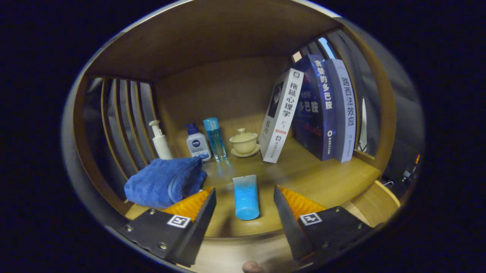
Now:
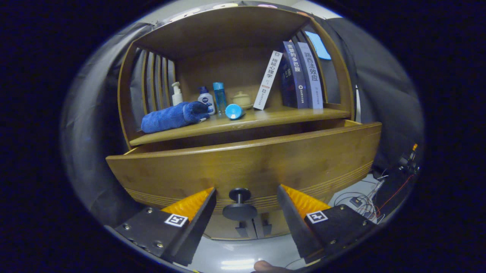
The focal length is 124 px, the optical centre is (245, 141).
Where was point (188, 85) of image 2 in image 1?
[171, 116]
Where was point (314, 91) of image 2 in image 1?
[347, 140]
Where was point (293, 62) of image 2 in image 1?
[324, 92]
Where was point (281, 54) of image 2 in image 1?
[301, 74]
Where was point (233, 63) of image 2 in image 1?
[227, 83]
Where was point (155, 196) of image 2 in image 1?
out of view
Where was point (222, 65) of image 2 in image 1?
[213, 86]
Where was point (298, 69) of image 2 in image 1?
[330, 106]
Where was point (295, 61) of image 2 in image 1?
[326, 91]
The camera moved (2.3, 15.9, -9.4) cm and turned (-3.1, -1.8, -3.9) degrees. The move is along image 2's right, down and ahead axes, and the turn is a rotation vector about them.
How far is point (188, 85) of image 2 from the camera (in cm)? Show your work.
In image 1: (171, 116)
Lens distortion: too large to triangulate
Estimated depth ≈ 47.0 cm
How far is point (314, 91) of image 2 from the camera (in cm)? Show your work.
In image 1: (347, 140)
Lens distortion: too large to triangulate
Estimated depth ≈ 27.3 cm
